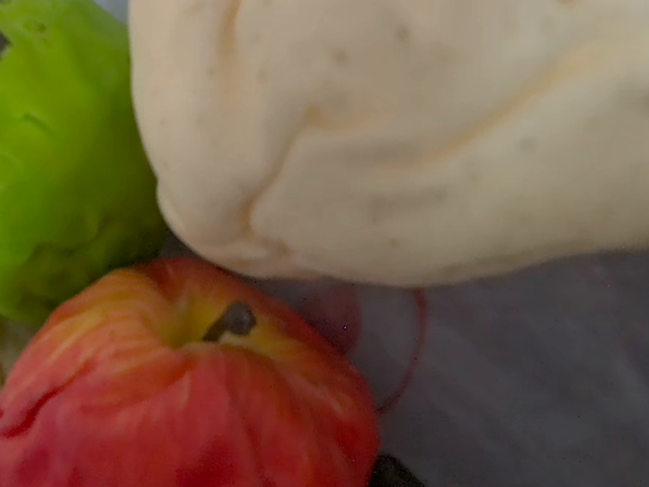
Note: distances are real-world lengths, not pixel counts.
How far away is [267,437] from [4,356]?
73 mm

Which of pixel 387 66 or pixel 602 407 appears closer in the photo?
pixel 387 66

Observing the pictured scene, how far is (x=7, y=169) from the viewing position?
7.3 cm

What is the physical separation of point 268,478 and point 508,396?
0.155 feet

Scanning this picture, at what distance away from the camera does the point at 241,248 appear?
0.232 ft

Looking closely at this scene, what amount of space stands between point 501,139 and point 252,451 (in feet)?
0.17

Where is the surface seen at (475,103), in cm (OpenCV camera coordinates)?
(1.2, -1.2, 5.1)

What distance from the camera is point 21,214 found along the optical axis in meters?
0.08

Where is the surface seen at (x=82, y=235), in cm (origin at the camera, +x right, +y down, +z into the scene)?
(-4.2, -0.1, 8.4)

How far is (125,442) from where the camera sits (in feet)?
0.23

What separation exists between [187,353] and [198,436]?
1.2 centimetres

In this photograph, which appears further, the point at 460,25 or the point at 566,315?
the point at 566,315

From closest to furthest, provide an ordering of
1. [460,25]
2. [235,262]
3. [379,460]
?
1. [460,25]
2. [235,262]
3. [379,460]

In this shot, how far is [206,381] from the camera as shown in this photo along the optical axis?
77 millimetres

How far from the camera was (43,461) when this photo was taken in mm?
70

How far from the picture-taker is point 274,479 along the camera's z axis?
0.257ft

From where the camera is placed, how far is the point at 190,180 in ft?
0.20

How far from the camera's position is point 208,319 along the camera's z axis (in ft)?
0.30

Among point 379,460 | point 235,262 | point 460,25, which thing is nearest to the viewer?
point 460,25

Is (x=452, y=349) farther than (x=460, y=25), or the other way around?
(x=452, y=349)

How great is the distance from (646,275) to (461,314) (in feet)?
0.09

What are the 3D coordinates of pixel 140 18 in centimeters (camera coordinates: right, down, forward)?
(-2.3, -2.6, 5.9)

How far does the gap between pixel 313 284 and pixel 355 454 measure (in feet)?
0.12
